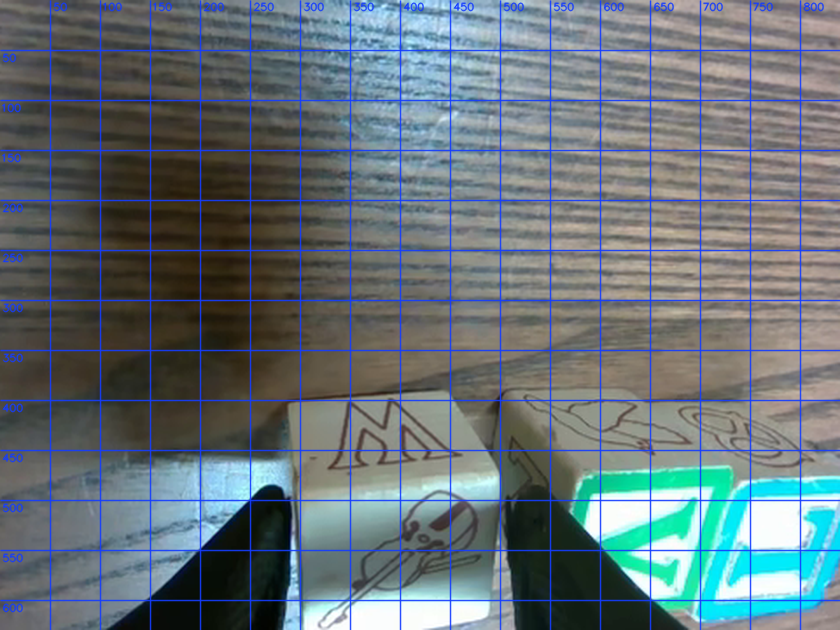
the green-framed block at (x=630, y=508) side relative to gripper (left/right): right
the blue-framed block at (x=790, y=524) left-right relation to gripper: right
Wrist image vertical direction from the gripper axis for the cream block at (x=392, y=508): up
